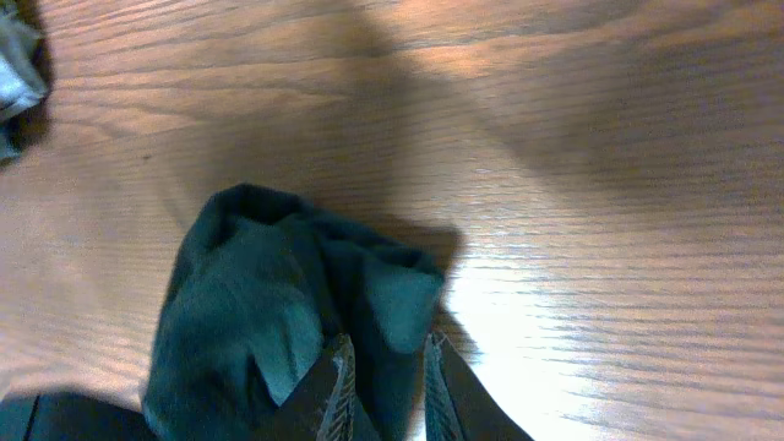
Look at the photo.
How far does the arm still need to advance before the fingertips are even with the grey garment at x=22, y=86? Roughly 0.241 m.
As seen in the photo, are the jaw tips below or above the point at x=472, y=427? Above.
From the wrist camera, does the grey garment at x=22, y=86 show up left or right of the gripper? Left.
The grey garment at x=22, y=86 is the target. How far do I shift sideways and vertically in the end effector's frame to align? Left 0.280 m, up 0.038 m.
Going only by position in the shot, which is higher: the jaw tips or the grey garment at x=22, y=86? The grey garment at x=22, y=86.
